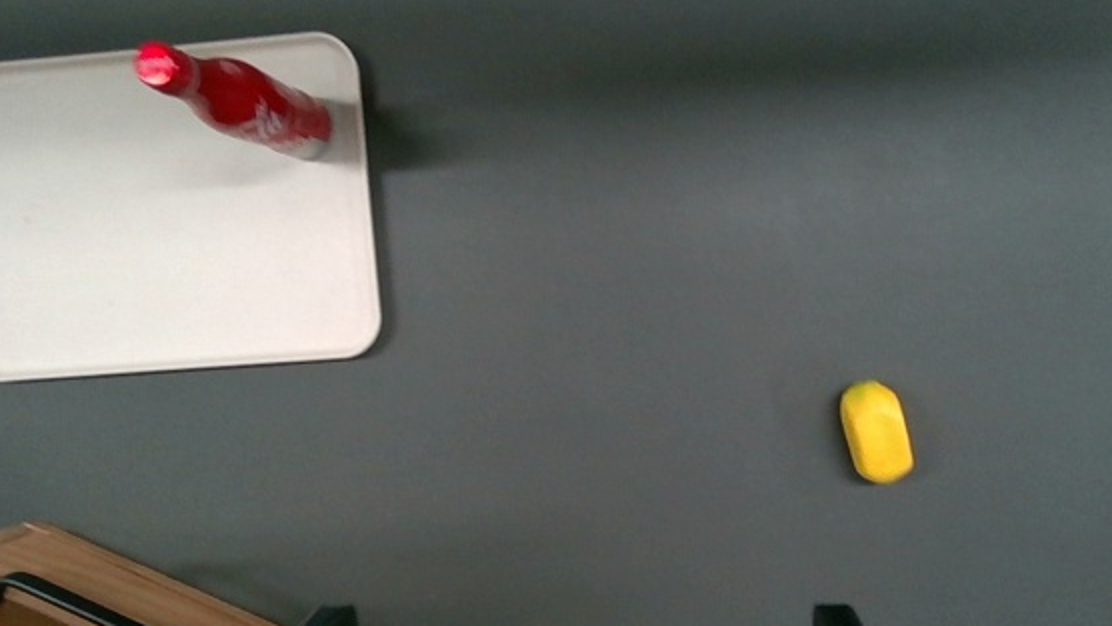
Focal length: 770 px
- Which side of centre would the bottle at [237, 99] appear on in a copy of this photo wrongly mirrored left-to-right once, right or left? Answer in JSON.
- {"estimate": "right"}
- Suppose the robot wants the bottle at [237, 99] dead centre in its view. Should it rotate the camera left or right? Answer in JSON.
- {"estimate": "left"}
